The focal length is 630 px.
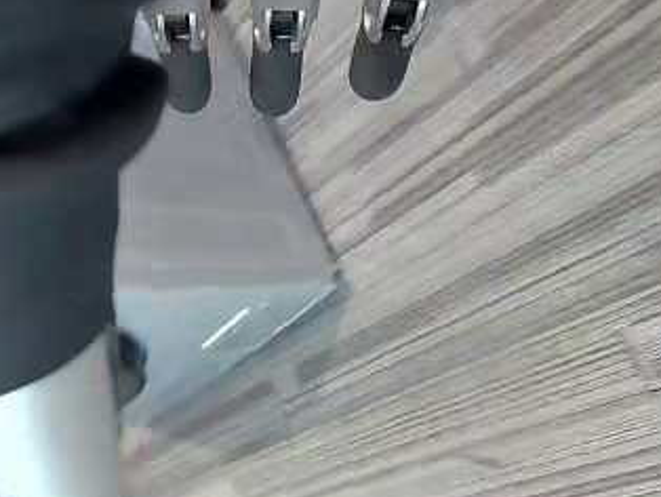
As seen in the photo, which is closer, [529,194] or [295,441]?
[529,194]

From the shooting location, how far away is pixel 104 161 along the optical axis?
2.33 inches

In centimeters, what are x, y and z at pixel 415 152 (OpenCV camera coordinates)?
(9.6, -11.0, 72.6)

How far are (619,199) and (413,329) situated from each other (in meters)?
0.261

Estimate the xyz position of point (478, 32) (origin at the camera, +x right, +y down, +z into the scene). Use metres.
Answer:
(0.155, -0.228, 0.666)

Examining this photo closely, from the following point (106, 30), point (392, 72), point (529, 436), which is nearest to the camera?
point (106, 30)

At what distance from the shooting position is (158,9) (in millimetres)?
115

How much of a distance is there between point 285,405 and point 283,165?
0.326m

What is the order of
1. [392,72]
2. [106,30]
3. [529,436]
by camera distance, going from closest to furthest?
1. [106,30]
2. [392,72]
3. [529,436]

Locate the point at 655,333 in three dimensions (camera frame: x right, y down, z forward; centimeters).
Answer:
(27.5, 7.0, 58.2)

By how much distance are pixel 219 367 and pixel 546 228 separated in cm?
51.3

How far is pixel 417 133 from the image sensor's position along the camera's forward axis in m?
0.722

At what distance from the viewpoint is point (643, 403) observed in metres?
0.593

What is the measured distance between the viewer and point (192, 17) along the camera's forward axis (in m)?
0.125

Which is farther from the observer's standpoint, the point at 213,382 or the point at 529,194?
the point at 213,382

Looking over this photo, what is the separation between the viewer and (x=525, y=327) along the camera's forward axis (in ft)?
2.157

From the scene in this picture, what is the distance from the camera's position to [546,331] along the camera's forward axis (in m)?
0.643

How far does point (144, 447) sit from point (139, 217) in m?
0.575

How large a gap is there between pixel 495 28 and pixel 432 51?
7.6cm

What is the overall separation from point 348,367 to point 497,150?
1.060 ft

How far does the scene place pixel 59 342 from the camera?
0.067m

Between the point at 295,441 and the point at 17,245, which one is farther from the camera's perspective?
the point at 295,441

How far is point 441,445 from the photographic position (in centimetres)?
72.8
